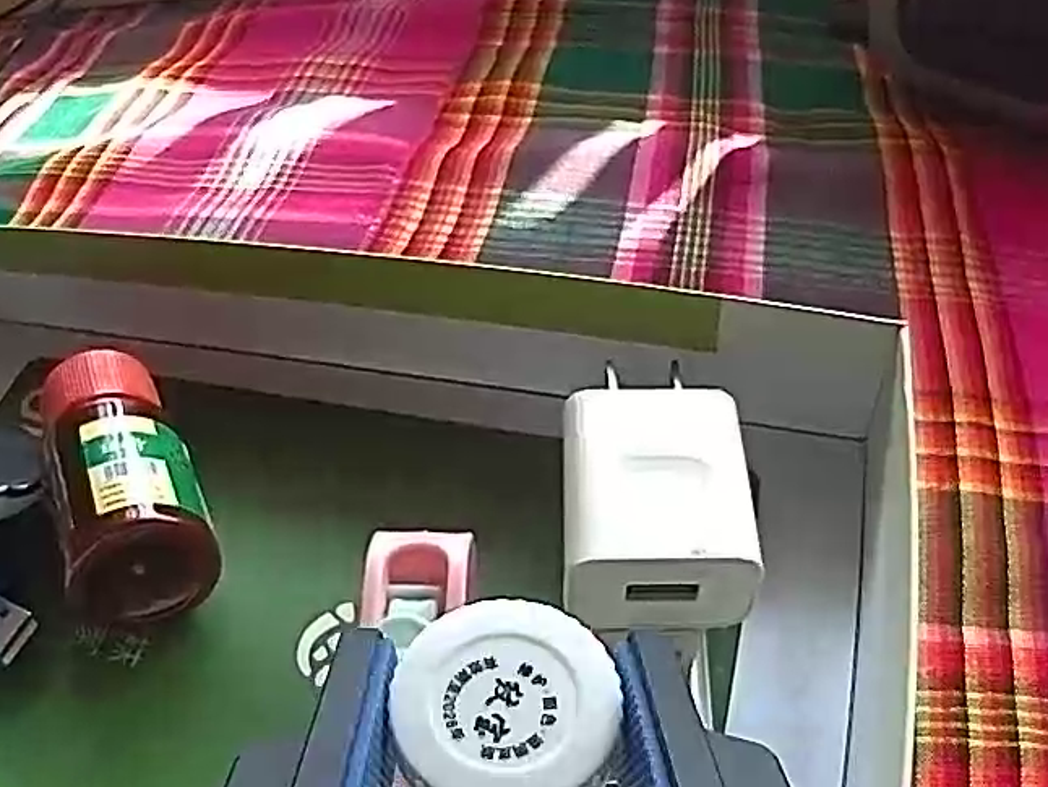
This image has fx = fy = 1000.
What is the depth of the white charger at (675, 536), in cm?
16.6
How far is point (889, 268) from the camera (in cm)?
25.4
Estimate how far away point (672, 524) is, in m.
0.162
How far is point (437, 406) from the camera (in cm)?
22.8
